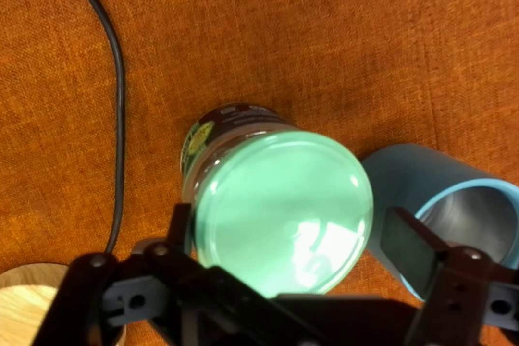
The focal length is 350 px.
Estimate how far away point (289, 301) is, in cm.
9.4
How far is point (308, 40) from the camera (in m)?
0.245
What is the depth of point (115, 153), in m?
0.258
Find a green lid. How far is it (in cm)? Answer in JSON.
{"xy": [283, 215], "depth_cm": 14.9}
